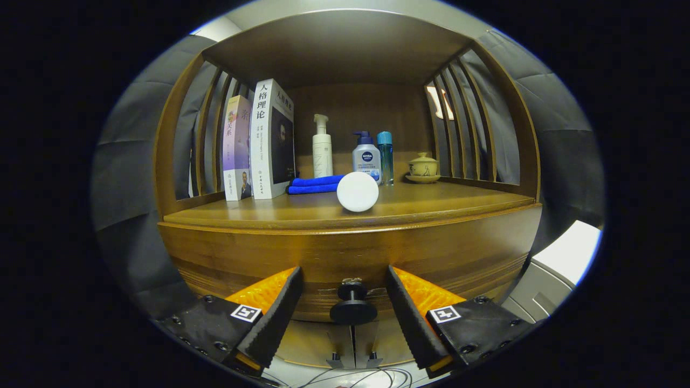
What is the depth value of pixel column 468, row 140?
Estimated at 0.309 metres.

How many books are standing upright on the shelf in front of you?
There are two books standing on the shelf.

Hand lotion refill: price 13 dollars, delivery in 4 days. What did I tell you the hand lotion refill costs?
13 dollars.

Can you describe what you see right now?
I see a wooden cabinet with an open shelf holding books, bottles, a folded cloth, a round white object and a small lidded pot, with my gripper's two fingers in front of the drawer below.

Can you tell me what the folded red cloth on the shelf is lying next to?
The folded cloth is blue, not red; it's beside the round white object.

